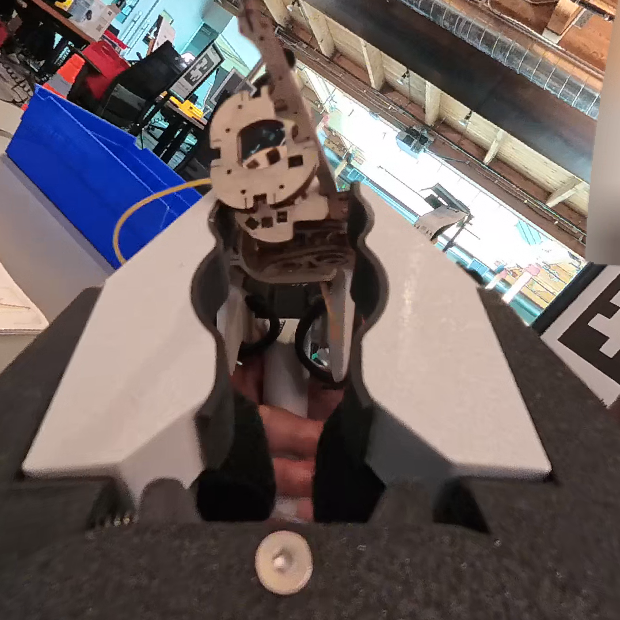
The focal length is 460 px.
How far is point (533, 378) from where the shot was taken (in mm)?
80

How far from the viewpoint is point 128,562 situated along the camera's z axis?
54mm

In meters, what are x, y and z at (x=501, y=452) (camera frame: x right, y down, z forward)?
(0.027, 0.019, 0.070)

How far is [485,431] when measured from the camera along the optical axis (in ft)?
0.237

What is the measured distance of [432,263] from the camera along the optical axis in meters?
0.102

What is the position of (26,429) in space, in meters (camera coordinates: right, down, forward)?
(-0.041, 0.016, 0.069)

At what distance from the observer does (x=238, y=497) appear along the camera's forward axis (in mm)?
200

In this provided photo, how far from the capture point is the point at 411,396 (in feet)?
0.249

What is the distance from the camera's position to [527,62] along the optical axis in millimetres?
3379

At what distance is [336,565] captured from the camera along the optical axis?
55 millimetres

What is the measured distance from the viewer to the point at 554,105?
374.3 centimetres

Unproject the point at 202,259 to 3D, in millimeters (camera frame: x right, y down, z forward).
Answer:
(-24, -12, 100)
